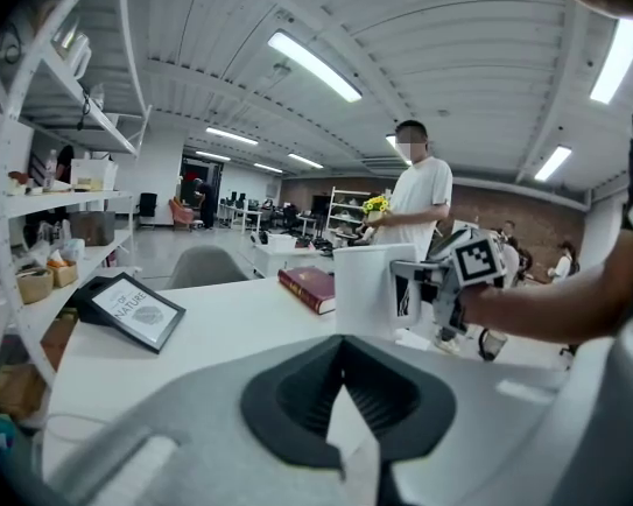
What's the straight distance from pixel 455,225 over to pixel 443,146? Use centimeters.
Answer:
180.0
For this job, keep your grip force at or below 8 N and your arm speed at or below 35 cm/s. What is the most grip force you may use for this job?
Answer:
8 N
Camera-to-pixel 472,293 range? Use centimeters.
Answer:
20.2
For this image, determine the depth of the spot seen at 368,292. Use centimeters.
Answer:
32.9
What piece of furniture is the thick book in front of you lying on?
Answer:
Table
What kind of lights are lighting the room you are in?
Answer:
Bright ceiling strip lights
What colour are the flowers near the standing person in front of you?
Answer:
The flowers are yellow.
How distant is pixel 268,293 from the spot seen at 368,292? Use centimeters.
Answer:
39.1
